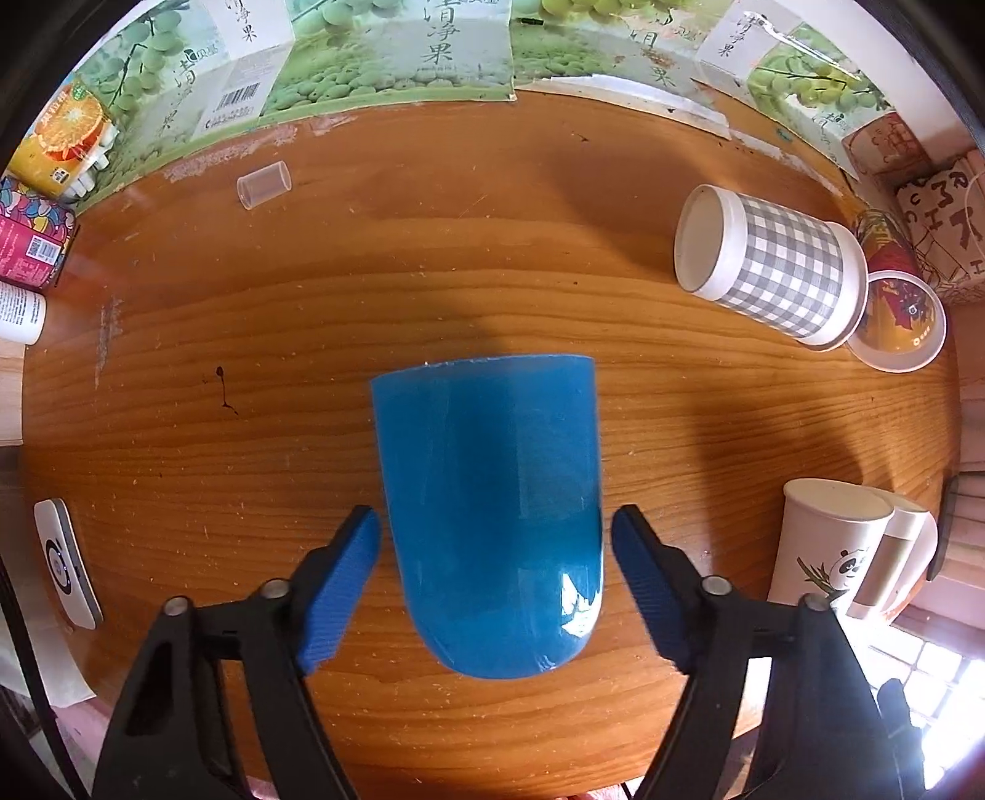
width of the blue cup in scene	6.2 centimeters
the blue cup distance from lens	9.2 centimeters
